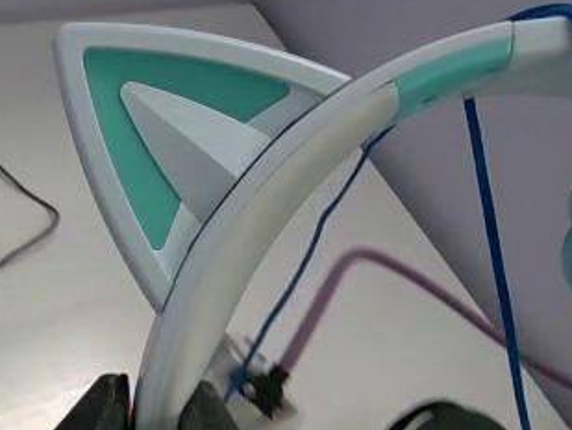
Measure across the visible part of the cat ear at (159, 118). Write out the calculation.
Physical size ≈ 4.1 cm
Edges: (58, 36), (233, 178)
Size in the image = √((233 - 58)² + (178 - 36)²) = 225 px
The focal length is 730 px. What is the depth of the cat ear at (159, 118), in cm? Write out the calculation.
Distance from the camera = focal length × physical size / size in the image = 730 × 4.1 / 225 = 13.3 cm
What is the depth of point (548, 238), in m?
0.762
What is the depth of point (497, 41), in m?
0.127
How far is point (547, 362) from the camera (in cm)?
80.7
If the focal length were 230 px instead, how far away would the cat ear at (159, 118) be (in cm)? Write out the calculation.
Distance from the camera = focal length × physical size / size in the image = 230 × 4.1 / 225 = 4.2 cm
